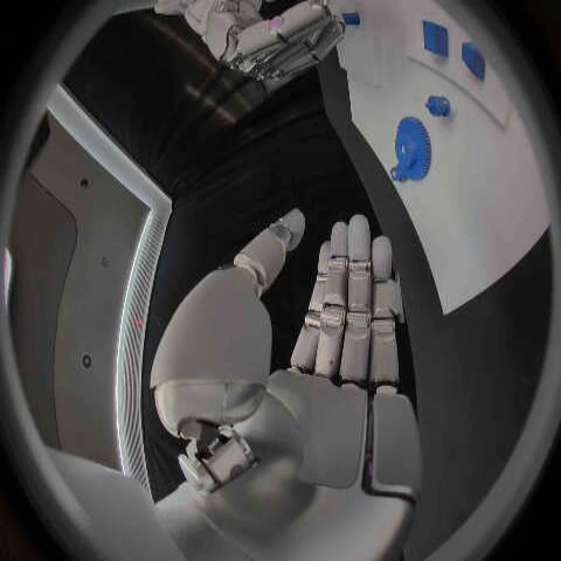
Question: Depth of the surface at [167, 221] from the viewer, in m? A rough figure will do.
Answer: about 1.42 m

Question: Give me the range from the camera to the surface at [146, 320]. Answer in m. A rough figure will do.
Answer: about 1.25 m

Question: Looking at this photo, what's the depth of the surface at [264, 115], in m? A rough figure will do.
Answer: about 0.94 m

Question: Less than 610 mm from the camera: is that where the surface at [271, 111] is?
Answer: no

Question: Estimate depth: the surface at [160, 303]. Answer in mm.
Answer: about 1172 mm

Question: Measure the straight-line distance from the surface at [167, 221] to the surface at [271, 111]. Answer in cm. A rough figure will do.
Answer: about 135 cm

